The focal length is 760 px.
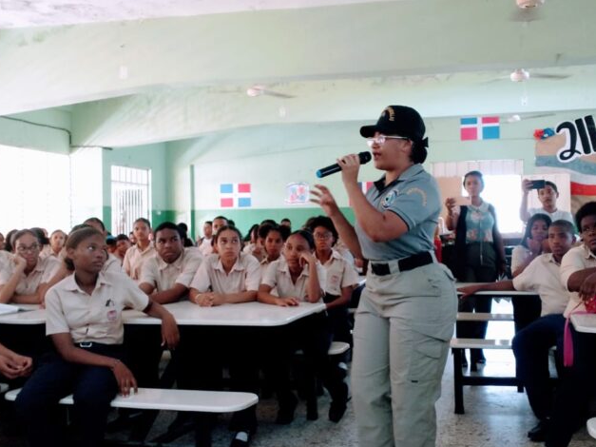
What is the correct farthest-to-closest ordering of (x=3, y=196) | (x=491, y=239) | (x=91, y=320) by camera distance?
(x=3, y=196)
(x=491, y=239)
(x=91, y=320)

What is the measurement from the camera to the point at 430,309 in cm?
268

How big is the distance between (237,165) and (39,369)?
12.6 metres

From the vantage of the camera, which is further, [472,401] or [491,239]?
[491,239]

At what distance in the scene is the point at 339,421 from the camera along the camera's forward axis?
4.24 meters

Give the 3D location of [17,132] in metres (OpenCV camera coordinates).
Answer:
(-4.07, -1.32, 11.17)

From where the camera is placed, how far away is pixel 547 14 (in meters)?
6.48

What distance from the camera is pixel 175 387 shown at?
13.9 feet

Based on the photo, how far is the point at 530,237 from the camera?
16.4 feet

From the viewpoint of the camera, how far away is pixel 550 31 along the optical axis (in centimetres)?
649

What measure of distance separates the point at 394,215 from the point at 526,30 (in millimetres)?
4553

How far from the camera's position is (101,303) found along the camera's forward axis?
138 inches

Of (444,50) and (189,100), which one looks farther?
(189,100)

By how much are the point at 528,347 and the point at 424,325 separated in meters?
1.45

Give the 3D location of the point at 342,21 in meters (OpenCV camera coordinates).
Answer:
(0.41, -1.87, 6.98)

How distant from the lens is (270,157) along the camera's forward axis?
51.1 feet

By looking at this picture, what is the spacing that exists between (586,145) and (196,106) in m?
5.89

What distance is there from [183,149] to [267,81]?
9083mm

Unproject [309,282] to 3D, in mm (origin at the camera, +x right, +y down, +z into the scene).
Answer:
(66, 339, 4344)

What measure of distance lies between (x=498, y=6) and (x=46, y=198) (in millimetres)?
8110

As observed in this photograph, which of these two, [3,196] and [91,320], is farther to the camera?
[3,196]

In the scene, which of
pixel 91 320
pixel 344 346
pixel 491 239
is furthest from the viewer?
pixel 491 239

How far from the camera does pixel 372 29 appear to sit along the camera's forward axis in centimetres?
690
